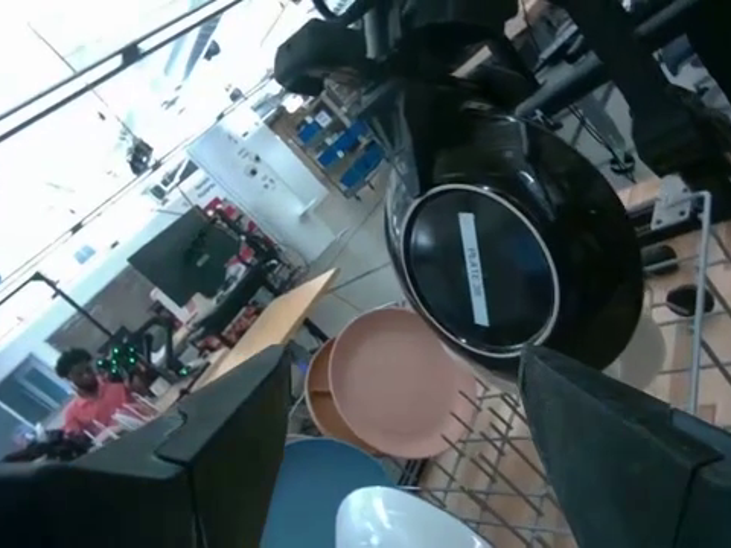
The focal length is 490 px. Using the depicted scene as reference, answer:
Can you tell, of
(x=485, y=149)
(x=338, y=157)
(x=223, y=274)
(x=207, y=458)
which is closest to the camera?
(x=207, y=458)

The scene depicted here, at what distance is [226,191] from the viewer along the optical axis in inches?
203.59

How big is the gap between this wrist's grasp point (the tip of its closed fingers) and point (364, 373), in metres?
0.510

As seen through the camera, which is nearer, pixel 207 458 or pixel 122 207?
pixel 207 458

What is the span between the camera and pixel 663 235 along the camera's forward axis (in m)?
0.658

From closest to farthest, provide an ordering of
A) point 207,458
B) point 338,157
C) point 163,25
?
point 207,458 → point 163,25 → point 338,157

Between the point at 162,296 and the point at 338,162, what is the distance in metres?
3.130

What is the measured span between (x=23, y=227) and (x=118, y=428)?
8.555 feet

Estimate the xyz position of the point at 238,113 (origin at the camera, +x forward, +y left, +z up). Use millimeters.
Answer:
(5307, 1370, 1729)

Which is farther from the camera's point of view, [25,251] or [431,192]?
[25,251]

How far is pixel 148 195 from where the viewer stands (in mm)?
4712

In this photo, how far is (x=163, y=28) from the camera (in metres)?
4.052

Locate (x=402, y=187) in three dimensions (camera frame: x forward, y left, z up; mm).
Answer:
(368, -28, 64)

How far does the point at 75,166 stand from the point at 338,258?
2568 millimetres

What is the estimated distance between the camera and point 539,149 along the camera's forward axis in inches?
12.38

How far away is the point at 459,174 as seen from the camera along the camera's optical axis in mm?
336

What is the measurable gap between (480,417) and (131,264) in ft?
8.574

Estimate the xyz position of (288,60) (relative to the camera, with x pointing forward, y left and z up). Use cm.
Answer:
(31.8, 5.0, 13.8)

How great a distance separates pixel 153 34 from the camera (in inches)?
157.63

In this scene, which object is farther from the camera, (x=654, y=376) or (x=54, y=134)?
(x=54, y=134)

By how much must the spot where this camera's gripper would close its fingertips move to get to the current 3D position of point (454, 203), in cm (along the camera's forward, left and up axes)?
(23.3, -5.2, 6.9)

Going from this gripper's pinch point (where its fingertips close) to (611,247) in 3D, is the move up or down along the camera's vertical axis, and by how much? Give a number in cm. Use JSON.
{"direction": "up", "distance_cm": 3.7}

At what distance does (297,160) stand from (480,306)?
17.707ft

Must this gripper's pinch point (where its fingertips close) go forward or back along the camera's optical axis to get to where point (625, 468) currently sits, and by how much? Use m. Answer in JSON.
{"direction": "back", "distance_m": 0.039}

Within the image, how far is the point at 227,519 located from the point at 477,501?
1.828 feet

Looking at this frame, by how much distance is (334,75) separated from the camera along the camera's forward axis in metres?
0.324

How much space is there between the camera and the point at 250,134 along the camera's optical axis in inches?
210.83
